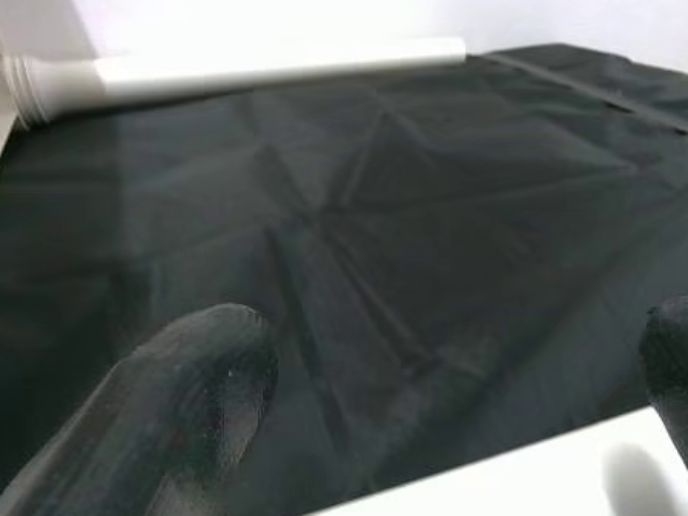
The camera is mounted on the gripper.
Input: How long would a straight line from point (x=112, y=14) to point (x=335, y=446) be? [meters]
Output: 0.449
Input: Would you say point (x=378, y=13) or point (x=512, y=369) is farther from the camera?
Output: point (x=378, y=13)
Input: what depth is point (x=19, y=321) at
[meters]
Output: 0.238
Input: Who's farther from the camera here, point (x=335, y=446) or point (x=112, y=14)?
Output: point (x=112, y=14)
